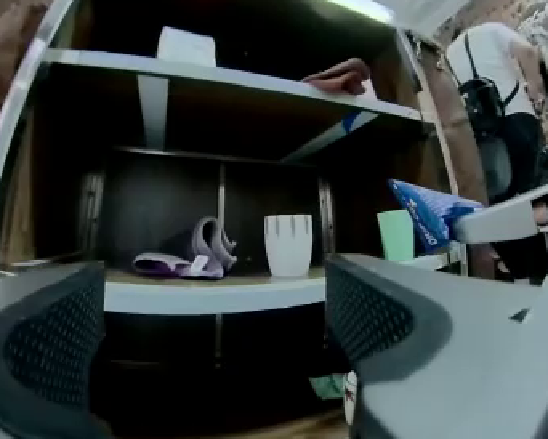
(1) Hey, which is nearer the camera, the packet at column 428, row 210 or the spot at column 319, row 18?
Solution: the packet at column 428, row 210
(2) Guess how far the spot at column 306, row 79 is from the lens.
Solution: 359 millimetres
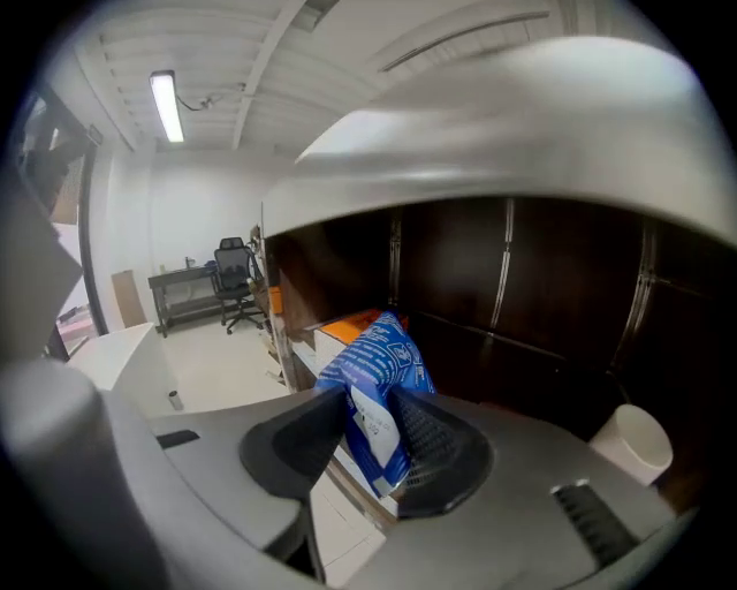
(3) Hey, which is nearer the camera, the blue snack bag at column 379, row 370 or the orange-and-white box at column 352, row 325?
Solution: the blue snack bag
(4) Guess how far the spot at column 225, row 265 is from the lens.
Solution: 1937 millimetres
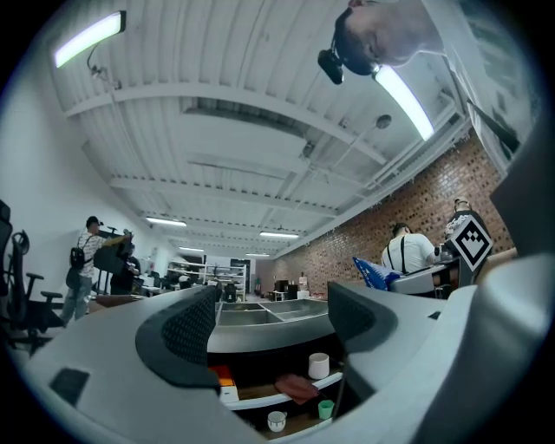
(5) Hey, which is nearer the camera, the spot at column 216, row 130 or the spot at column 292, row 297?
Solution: the spot at column 216, row 130
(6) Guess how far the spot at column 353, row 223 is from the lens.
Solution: 2893 millimetres
